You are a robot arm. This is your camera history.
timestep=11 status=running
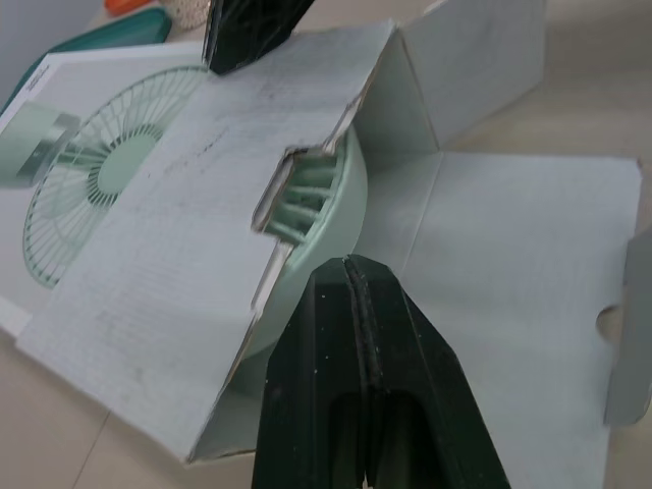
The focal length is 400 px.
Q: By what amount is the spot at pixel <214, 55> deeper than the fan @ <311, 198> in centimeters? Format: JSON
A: {"value_cm": 3.0}
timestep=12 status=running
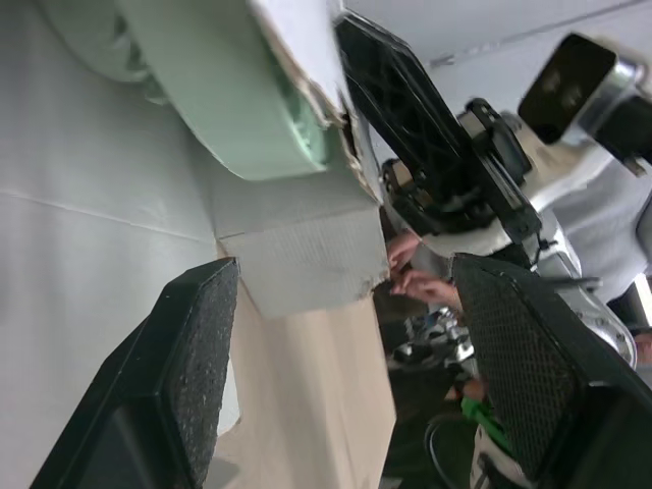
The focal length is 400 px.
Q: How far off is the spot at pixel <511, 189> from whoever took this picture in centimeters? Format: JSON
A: {"value_cm": 17.6}
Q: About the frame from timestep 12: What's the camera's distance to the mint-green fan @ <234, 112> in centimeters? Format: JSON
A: {"value_cm": 8.8}
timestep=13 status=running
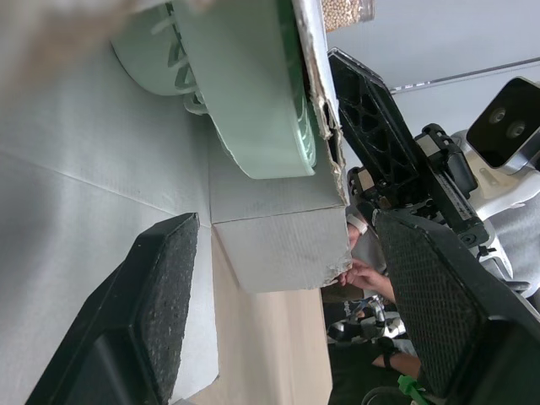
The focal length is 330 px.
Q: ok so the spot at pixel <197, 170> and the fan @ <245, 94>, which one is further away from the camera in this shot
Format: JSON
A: {"value": "spot at pixel <197, 170>"}
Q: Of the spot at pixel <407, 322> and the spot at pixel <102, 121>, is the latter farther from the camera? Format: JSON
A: {"value": true}
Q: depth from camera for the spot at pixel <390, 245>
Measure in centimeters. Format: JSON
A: {"value_cm": 9.7}
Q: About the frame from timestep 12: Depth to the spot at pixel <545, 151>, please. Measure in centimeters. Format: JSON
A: {"value_cm": 18.2}
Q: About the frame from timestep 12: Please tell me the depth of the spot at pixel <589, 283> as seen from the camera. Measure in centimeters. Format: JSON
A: {"value_cm": 22.3}
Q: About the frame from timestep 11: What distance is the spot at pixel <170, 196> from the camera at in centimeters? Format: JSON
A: {"value_cm": 14.2}
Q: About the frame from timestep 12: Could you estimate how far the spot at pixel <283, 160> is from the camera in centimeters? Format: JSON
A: {"value_cm": 10.5}
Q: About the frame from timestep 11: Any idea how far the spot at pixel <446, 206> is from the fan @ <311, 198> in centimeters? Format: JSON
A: {"value_cm": 9.1}
